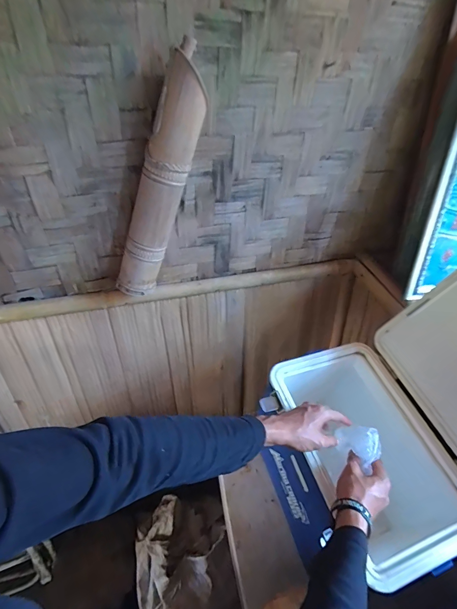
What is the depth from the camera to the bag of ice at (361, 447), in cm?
53.0
